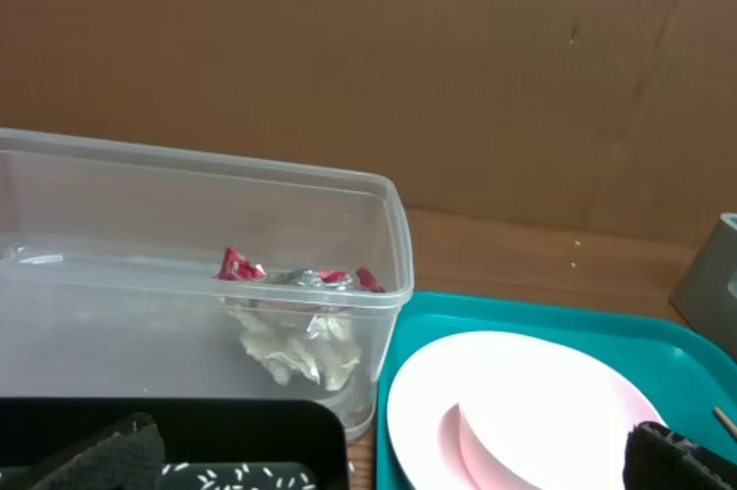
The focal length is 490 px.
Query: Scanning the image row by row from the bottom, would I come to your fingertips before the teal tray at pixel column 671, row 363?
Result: yes
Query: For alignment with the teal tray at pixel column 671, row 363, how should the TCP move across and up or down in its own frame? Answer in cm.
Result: 23.9 cm to the right / 18.5 cm down
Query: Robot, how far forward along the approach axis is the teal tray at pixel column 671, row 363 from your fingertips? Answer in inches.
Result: 10.6 in
